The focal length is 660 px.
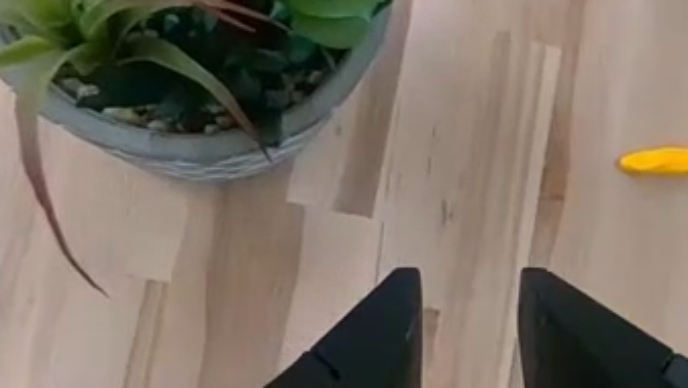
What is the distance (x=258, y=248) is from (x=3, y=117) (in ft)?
0.417

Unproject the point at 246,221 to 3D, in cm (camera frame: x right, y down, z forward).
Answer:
(-4.6, 1.3, 32.7)

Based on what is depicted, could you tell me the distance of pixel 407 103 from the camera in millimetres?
343

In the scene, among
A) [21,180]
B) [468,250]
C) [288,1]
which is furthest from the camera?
[468,250]

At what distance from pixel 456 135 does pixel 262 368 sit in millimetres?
152

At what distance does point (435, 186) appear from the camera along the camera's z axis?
13.50 inches

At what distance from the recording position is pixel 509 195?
34.9 centimetres

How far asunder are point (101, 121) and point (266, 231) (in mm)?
139

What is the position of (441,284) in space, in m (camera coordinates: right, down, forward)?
(0.052, 0.047, 0.341)

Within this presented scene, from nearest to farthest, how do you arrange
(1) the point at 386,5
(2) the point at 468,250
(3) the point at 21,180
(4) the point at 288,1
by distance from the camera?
(4) the point at 288,1 < (1) the point at 386,5 < (3) the point at 21,180 < (2) the point at 468,250

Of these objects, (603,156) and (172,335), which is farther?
(603,156)

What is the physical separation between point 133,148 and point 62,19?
4.6 cm

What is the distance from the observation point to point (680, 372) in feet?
0.219

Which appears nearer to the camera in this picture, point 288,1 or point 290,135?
point 288,1

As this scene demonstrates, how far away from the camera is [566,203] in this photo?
354 mm

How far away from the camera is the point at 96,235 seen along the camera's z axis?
0.317 m

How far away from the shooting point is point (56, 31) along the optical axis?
0.169 meters

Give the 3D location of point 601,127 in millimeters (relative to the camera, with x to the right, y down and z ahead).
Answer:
(145, -37, 359)

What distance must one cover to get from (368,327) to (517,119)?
29.0 cm

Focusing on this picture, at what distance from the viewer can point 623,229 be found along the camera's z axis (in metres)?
0.358

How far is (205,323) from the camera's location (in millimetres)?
323

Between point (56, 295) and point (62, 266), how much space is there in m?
0.013
